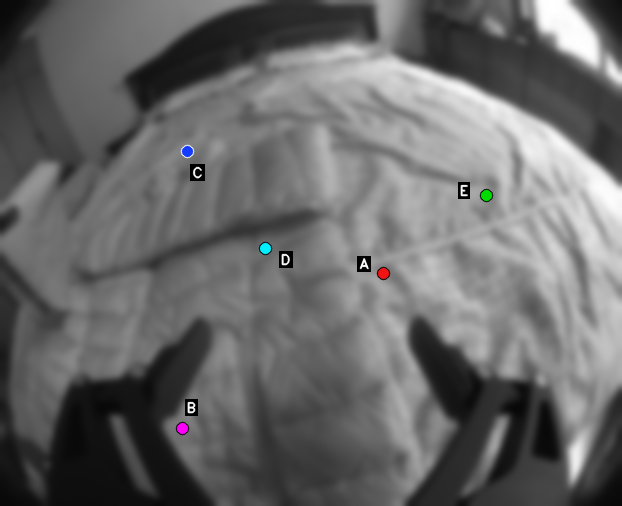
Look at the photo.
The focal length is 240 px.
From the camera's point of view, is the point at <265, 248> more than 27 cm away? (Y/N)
N

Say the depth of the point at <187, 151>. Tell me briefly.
Depth: 50.9 cm.

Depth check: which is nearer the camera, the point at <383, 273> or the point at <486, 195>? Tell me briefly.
Going with the point at <383, 273>.

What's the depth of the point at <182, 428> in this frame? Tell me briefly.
About 12.1 cm.

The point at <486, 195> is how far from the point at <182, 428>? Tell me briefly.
Around 37.2 cm, point to point.

